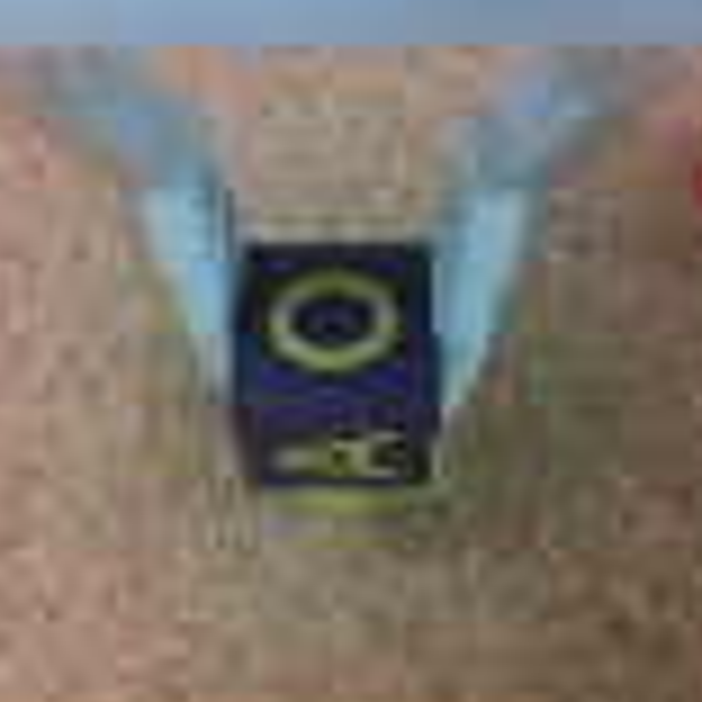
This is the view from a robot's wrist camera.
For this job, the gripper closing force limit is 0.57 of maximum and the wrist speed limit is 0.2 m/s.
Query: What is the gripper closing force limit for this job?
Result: The gripper closing force limit is 0.57 of maximum.
Query: Report the point-to-point distance between the surface at 679,346 and the yellow-green cube at 373,463.
Result: 97 millimeters
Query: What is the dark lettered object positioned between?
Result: The two gripper fingers
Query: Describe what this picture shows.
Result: Two pale gripper fingers are on either side of a dark purple block marked with yellow-green letters, above a speckled brown surface, with a bit of something yellow-green showing beneath the block.
Query: How much distance separates the camera from the dark brown-black cube at 328,319?
Result: 186 millimeters
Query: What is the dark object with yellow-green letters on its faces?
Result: A lettered block
Query: How far off is the yellow-green cube at 373,463 from whoever took this picture?
Result: 201 millimeters
